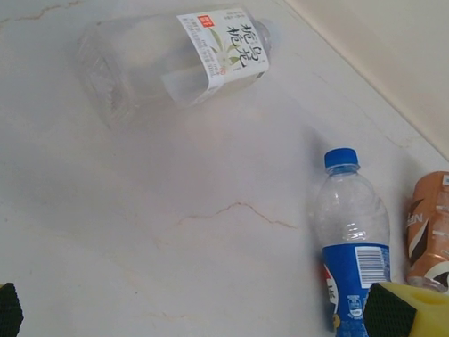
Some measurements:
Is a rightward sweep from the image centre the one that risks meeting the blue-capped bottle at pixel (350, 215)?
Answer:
Yes.
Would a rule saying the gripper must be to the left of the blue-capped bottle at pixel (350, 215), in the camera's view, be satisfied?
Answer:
Yes.
